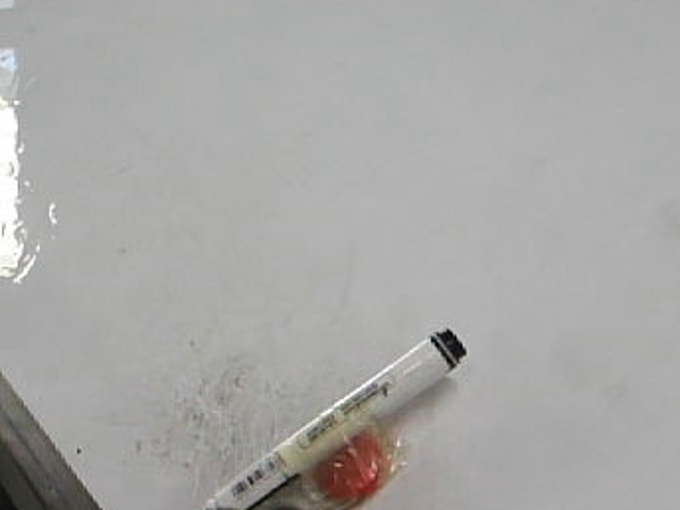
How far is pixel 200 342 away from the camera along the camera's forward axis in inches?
17.89

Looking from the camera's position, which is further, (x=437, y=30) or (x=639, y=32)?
(x=437, y=30)

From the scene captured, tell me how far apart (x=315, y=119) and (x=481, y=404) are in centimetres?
20.2

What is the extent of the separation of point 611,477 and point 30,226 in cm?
36.9

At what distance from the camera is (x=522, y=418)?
0.366 metres

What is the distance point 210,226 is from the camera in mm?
501

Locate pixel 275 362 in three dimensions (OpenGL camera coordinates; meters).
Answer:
(-0.029, -0.048, -0.430)

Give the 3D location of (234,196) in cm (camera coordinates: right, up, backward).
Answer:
(-5.6, 3.1, -50.8)

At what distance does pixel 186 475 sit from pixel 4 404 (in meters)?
0.124

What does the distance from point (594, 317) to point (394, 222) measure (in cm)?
10.9

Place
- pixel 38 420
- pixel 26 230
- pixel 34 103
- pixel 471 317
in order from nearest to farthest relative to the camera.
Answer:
pixel 471 317 < pixel 38 420 < pixel 26 230 < pixel 34 103

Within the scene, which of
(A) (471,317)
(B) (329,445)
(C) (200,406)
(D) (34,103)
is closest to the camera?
(B) (329,445)

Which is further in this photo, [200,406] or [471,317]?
[200,406]

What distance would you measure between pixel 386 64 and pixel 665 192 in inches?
6.83

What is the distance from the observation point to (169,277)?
1.606 ft

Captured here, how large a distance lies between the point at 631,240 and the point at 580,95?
85mm

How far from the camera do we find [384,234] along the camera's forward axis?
0.450m

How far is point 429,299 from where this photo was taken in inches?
16.45

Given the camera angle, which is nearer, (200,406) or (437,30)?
(200,406)

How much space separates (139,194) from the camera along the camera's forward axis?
54.2cm

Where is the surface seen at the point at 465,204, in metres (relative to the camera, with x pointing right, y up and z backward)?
(0.056, 0.022, -0.440)

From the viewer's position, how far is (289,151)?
20.10 inches

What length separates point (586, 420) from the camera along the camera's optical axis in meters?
0.356
